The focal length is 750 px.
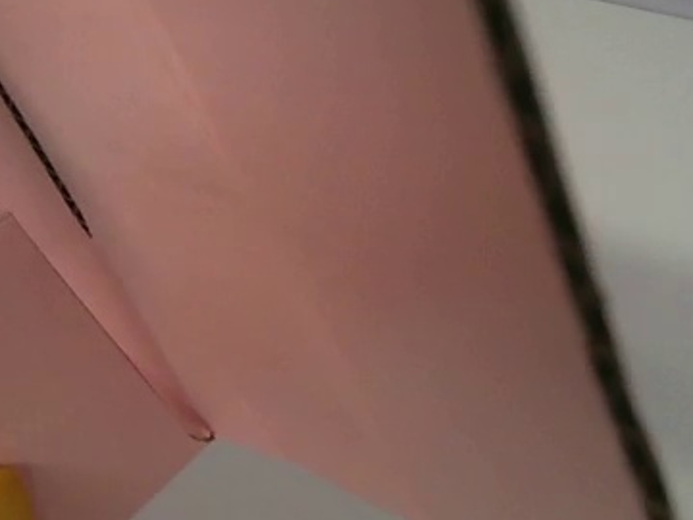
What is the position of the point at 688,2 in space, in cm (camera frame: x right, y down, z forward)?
(23.4, -17.6, 48.8)

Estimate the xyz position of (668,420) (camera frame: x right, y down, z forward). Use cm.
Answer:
(11.8, 5.9, 27.1)

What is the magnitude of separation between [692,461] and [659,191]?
0.464 ft

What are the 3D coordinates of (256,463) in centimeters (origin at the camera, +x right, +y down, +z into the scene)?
(-3.2, 7.3, 27.9)

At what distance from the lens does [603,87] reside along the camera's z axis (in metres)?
0.41

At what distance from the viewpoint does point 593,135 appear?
38.4 centimetres

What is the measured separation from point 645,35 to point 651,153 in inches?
4.54

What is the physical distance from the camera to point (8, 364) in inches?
3.75

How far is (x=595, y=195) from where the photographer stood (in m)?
0.35

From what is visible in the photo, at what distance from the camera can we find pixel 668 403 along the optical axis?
0.904ft

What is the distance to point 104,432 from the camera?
4.12 inches

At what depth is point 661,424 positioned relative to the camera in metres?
0.27

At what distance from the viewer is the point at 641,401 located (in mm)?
278

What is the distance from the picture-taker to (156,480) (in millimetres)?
111
